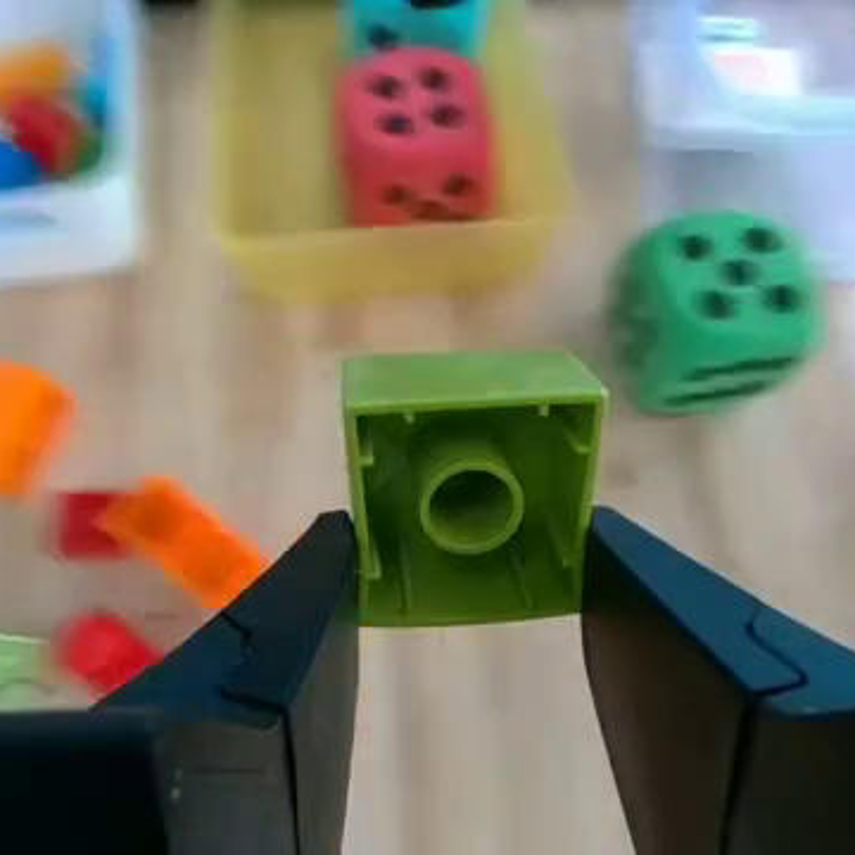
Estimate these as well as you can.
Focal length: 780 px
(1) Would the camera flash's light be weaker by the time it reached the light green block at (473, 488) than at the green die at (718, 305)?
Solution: No
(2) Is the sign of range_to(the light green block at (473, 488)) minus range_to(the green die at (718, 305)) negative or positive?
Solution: Negative
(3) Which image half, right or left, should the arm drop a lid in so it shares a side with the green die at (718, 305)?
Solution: Right
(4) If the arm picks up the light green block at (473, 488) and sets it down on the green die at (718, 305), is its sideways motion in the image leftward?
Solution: No
